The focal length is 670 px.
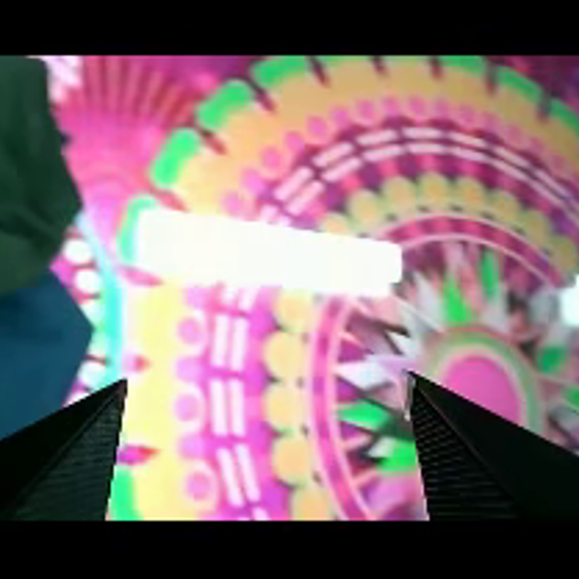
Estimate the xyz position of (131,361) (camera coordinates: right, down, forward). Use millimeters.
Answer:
(-111, 51, 463)

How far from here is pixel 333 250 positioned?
540mm

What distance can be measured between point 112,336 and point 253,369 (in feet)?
0.352

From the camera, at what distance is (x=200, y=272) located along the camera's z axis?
1.615 feet

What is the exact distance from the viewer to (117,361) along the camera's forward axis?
46.0 centimetres

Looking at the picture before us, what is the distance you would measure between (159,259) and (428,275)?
0.231 meters

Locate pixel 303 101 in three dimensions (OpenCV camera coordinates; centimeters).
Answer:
(1.1, -15.6, 55.2)

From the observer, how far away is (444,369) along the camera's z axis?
0.562 meters

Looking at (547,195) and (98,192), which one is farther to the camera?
(547,195)

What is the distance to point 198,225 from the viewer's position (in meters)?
0.497

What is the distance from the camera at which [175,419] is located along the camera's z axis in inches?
18.53

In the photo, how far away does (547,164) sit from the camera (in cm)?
65.0

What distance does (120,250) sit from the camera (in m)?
0.471

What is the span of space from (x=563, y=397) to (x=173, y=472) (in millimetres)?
359

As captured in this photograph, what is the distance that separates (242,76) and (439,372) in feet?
0.951

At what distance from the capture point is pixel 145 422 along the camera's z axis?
46.2cm

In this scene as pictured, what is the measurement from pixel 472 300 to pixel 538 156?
6.69 inches

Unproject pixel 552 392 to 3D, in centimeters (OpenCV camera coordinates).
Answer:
(23.5, 9.2, 60.3)

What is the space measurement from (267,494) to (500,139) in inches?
15.27
